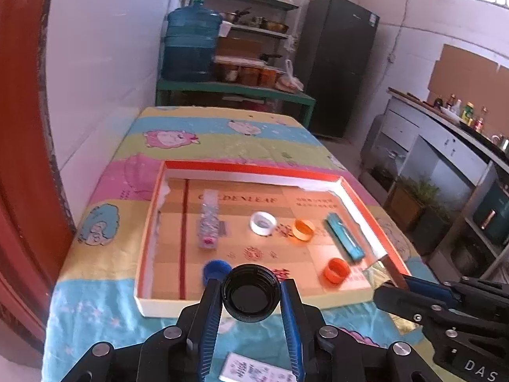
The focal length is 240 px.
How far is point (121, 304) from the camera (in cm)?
19.2
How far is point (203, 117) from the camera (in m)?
0.611
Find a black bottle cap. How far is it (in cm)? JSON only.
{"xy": [251, 295], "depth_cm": 12.1}
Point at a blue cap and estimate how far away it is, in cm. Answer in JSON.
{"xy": [215, 269], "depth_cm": 23.2}
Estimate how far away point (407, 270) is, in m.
0.254
